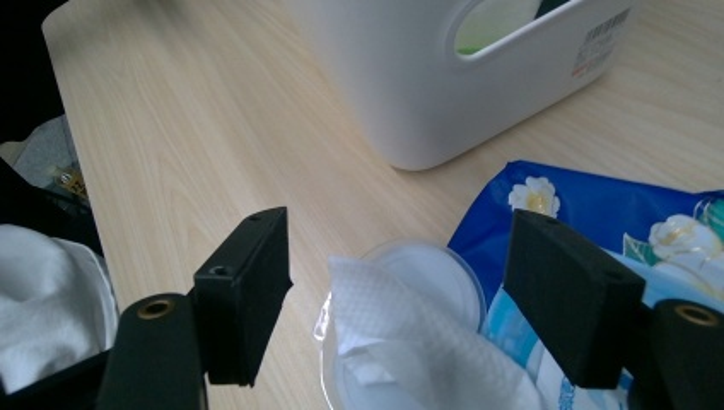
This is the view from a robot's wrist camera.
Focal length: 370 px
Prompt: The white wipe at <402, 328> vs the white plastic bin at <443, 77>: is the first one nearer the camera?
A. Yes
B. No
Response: A. Yes

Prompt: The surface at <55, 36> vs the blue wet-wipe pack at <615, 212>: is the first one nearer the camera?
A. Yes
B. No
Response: B. No

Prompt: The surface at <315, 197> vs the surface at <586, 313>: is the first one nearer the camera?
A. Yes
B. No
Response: B. No

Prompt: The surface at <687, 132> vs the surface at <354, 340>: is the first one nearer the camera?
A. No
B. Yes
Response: A. No

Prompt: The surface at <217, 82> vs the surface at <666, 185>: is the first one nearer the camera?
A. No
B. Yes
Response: A. No

